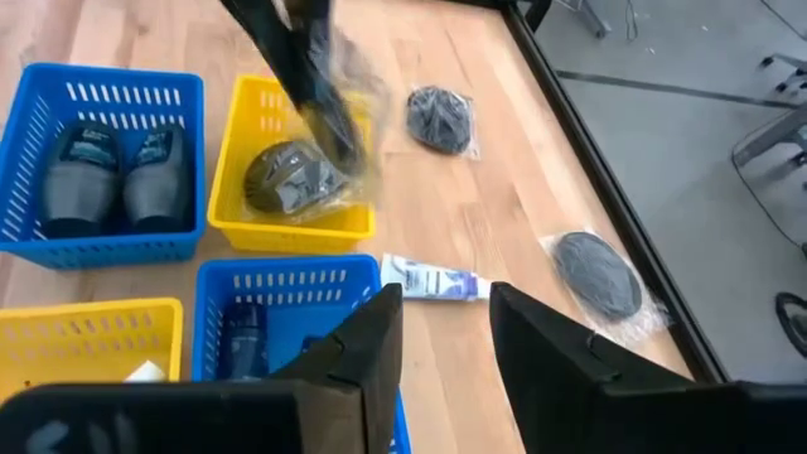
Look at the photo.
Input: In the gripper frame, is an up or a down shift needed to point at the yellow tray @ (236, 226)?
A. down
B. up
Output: A. down
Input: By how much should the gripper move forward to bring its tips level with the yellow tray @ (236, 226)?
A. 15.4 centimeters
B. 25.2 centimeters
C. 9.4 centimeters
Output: A. 15.4 centimeters
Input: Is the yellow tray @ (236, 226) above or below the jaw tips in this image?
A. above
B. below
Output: A. above
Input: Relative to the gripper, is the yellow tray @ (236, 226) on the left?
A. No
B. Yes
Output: B. Yes
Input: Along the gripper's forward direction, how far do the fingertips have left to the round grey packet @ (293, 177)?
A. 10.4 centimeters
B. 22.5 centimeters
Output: B. 22.5 centimeters
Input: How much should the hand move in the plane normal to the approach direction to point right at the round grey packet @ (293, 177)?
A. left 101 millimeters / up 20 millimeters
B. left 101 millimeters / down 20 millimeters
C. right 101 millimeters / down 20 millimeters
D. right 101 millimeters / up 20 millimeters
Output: B. left 101 millimeters / down 20 millimeters
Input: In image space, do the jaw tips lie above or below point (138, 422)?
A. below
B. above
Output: B. above
